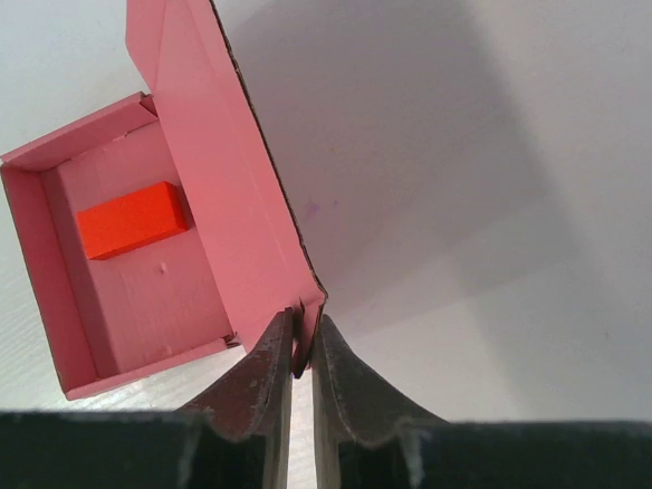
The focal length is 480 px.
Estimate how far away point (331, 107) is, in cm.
21.5
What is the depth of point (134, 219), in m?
0.228
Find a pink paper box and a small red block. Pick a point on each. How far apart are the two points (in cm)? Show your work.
Pink paper box: pixel (144, 309), depth ≈ 23.6 cm
Small red block: pixel (134, 220), depth ≈ 22.8 cm
Gap in the image plane ≈ 4.3 cm
Depth gap = 23.6 - 22.8 = 0.8 cm
Distance = sqrt(gap in the image plane^2 + depth gap^2) = sqrt(4.3^2 + 0.8^2) = 4.4 cm
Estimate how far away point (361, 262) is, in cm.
21.2
